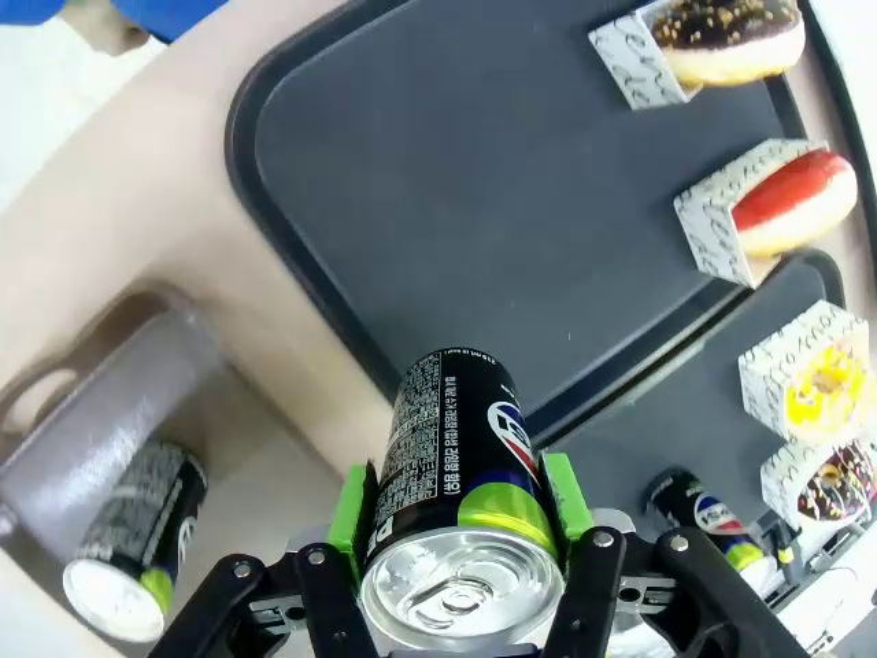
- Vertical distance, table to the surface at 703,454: 0.0 cm
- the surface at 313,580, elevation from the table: 17.7 cm
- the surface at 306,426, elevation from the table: 0.0 cm
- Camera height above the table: 26.5 cm
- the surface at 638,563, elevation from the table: 18.8 cm
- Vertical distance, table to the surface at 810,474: 4.0 cm
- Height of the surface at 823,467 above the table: 4.0 cm
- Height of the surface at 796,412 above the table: 5.8 cm
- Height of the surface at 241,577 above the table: 17.5 cm
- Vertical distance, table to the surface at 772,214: 7.2 cm
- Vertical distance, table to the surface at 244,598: 18.1 cm
